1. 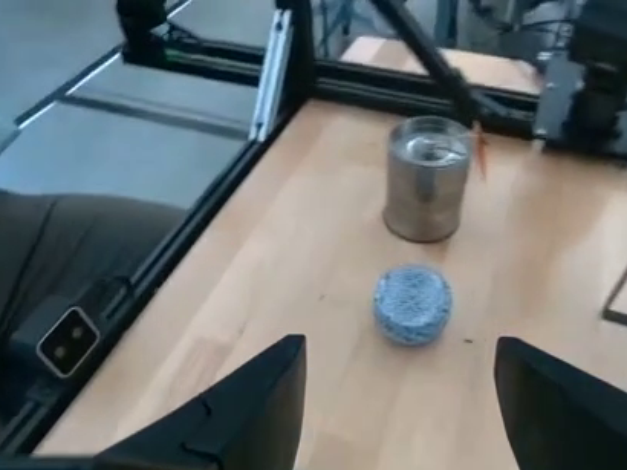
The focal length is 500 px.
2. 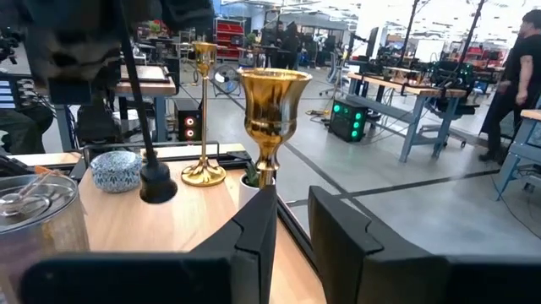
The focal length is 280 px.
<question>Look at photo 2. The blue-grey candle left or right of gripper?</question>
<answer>left</answer>
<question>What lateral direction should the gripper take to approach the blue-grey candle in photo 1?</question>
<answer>right</answer>
